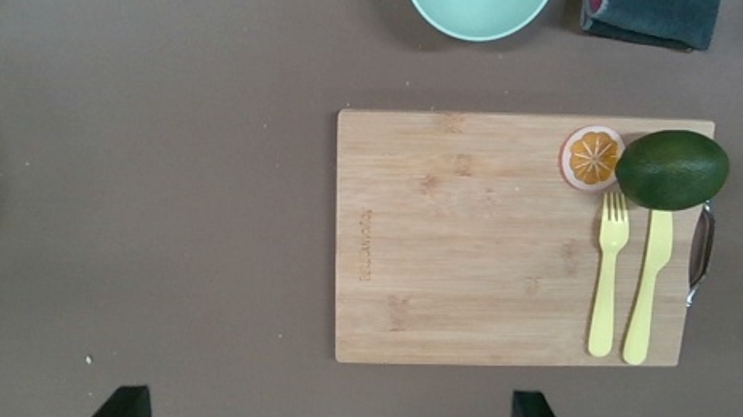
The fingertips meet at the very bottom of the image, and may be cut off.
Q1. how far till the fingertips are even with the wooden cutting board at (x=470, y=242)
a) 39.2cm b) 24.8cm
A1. a)

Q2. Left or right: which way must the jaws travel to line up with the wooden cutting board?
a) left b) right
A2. b)

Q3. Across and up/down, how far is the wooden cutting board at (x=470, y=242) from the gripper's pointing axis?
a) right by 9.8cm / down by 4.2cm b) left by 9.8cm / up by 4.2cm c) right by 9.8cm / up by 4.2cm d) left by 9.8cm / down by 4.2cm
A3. a)

